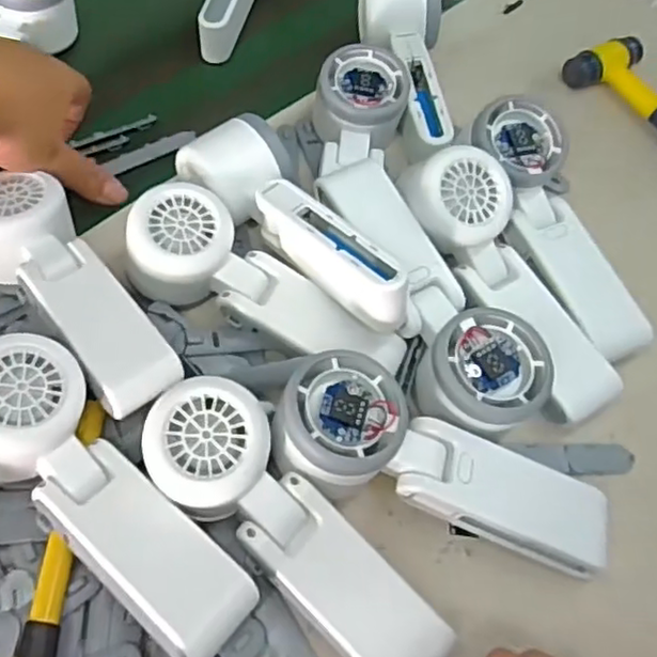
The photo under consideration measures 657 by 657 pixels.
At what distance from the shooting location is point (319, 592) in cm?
32.3

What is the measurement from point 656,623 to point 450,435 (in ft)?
0.421

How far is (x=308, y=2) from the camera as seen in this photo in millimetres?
561

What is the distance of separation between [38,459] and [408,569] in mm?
185

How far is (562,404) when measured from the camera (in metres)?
0.391

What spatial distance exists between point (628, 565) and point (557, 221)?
18.9cm

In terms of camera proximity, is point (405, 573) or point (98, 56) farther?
point (98, 56)

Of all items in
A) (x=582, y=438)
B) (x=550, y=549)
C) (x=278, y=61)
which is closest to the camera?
(x=550, y=549)

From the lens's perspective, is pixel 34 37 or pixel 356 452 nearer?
pixel 356 452

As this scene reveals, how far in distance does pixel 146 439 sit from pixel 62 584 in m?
0.073

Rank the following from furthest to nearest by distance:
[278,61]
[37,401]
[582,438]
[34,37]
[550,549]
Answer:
[278,61], [34,37], [582,438], [550,549], [37,401]

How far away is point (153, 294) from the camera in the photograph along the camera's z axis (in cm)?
39.1

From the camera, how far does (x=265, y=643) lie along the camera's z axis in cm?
34.1

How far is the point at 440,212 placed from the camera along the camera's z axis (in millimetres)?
390

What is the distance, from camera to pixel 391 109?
0.430 m

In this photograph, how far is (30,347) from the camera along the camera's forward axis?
32.1cm

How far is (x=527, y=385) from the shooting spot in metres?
0.362

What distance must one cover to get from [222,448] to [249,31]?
363mm

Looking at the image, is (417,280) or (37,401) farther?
(417,280)

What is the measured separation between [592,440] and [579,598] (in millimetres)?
80

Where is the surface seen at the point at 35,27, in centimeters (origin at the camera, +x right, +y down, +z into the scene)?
(-21.4, -21.9, 46.6)

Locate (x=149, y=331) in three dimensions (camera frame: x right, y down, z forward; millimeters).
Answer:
(-90, 1, 343)

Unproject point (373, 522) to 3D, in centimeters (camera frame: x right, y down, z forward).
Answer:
(2.1, 9.5, 37.2)
